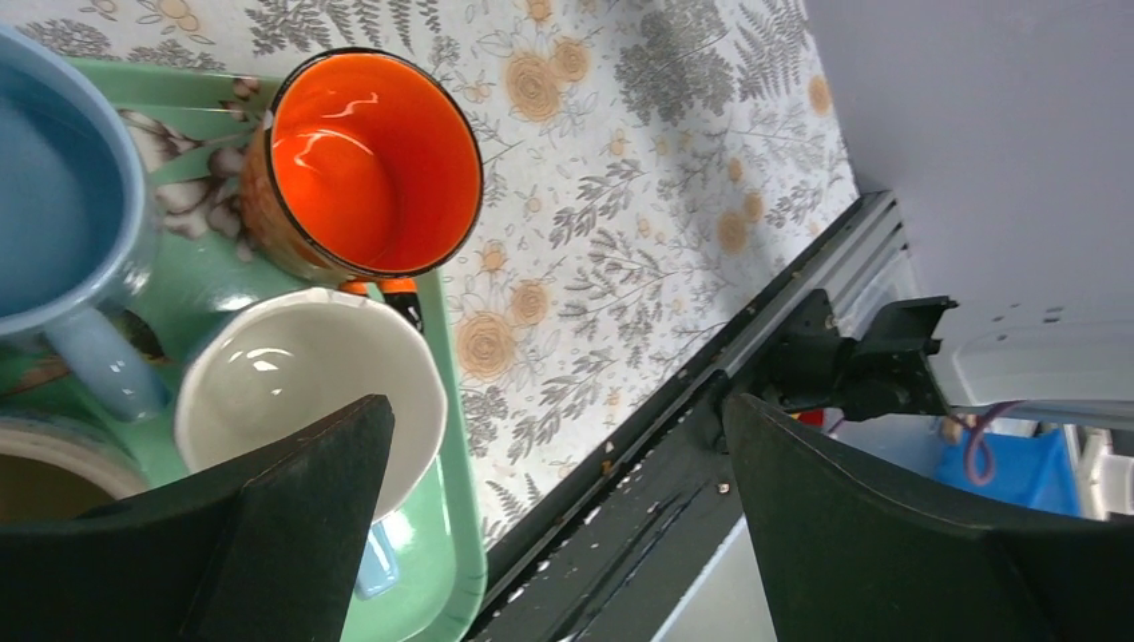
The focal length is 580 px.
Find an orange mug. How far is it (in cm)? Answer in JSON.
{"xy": [360, 177], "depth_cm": 29.7}
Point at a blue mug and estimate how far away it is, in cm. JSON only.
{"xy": [80, 230], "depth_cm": 22.6}
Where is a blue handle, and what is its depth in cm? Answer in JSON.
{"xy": [100, 355], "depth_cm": 17.7}
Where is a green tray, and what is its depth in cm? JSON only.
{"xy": [190, 113], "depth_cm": 25.7}
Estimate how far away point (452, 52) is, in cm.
34.1
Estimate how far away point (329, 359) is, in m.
0.220
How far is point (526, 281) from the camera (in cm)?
37.1
